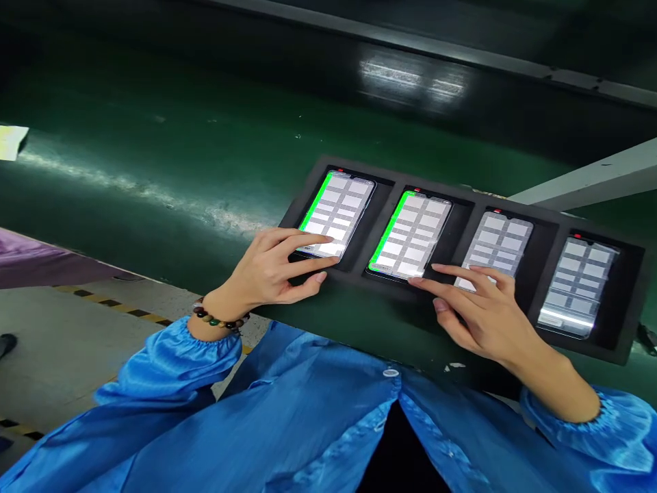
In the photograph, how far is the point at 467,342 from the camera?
0.21 metres

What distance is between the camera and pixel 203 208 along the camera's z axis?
1.253 ft

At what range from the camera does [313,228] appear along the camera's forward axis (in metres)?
0.30

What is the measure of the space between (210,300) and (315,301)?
13.2 centimetres

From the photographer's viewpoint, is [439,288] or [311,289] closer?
[439,288]

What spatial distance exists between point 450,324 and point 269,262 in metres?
0.21

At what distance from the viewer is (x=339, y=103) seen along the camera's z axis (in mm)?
393

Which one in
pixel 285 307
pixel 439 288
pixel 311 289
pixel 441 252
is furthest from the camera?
pixel 285 307

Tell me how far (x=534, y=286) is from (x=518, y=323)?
96 millimetres

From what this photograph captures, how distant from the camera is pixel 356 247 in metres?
0.30

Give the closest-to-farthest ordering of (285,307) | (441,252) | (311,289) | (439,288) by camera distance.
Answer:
(439,288)
(311,289)
(441,252)
(285,307)

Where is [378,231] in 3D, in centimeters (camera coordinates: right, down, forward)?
(6.8, -2.7, 28.3)

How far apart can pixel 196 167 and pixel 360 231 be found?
0.33 meters

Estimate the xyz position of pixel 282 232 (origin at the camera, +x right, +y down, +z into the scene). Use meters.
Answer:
(-0.050, -0.021, 0.248)

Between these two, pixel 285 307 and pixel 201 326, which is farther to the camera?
pixel 285 307

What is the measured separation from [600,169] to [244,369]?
2.170 ft

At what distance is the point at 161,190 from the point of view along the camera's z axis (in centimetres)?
39.6

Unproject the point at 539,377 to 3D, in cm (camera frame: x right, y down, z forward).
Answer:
(20.9, 17.3, 19.2)

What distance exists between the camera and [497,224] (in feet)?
0.91

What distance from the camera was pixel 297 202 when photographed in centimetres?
30.0

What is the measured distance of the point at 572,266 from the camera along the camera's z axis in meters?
0.26

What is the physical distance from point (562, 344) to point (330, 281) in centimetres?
32.2

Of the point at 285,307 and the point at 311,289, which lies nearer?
the point at 311,289
